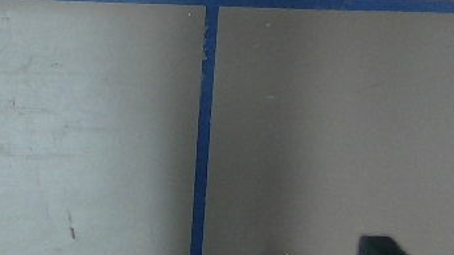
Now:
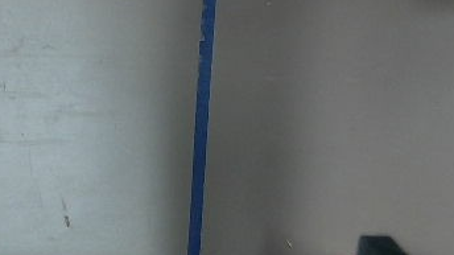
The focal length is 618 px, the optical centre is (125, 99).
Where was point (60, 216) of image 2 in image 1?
[65, 227]
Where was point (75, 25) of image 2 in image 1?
[83, 44]
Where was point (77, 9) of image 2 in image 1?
[84, 29]
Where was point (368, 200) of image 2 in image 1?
[365, 214]
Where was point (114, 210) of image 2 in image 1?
[118, 223]
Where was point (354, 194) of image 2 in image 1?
[351, 209]
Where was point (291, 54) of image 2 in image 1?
[289, 73]
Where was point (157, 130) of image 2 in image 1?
[161, 145]
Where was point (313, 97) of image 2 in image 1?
[311, 114]
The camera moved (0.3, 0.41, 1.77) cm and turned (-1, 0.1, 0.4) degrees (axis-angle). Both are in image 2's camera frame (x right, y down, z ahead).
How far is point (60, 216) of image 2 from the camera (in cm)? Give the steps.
Same point in image 1: (65, 227)
Lens distortion: small
Corrected for the turn = (65, 227) rotated by (1, -0.1, -0.4) degrees = (65, 216)
Shift in x = 65 - 60 = 5 px, too small to triangulate
Depth by eye ~ 49.0 cm
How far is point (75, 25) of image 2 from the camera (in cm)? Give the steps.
Same point in image 1: (83, 44)
Lens distortion: small
Corrected for the turn = (83, 44) rotated by (1, -0.1, -0.4) degrees = (81, 33)
Shift in y = 33 - 25 = 8 px, too small to triangulate
Depth by eye ~ 45.5 cm
